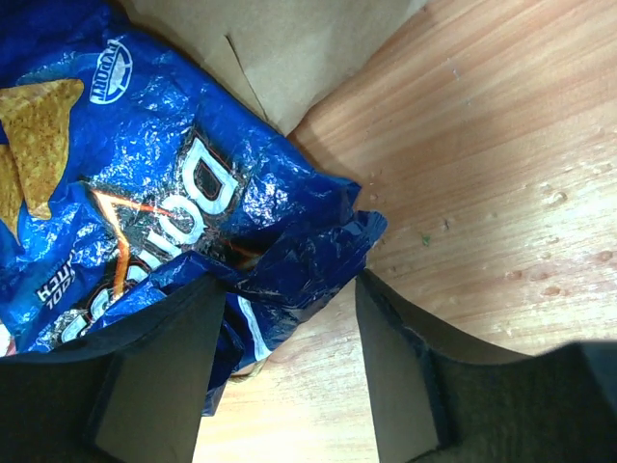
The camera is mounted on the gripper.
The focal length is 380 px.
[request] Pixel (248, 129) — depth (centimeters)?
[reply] The depth is 14.7 centimetres.
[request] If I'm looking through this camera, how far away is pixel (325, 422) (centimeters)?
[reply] I'd estimate 16.9 centimetres.
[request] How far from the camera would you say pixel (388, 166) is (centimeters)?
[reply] 14.1 centimetres, roughly.
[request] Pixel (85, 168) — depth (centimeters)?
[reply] I'd estimate 18.1 centimetres.
